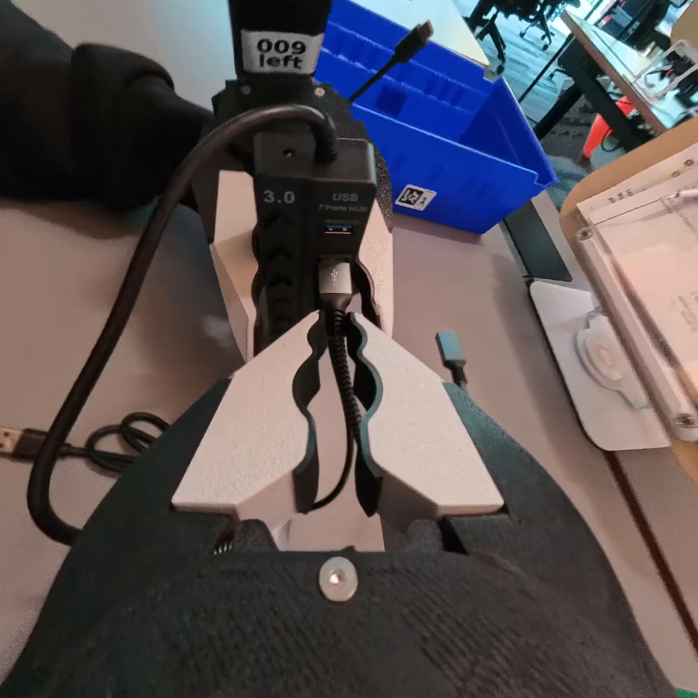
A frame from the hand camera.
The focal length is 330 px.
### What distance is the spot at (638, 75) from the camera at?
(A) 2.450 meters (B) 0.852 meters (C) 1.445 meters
C

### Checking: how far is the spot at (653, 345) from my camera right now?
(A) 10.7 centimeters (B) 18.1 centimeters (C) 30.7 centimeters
C

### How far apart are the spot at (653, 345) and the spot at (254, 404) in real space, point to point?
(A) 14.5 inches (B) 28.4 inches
A

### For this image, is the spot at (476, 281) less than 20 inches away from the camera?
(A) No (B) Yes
B

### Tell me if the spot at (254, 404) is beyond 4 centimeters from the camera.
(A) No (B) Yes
B

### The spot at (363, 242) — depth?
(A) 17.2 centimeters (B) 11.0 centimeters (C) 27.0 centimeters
A

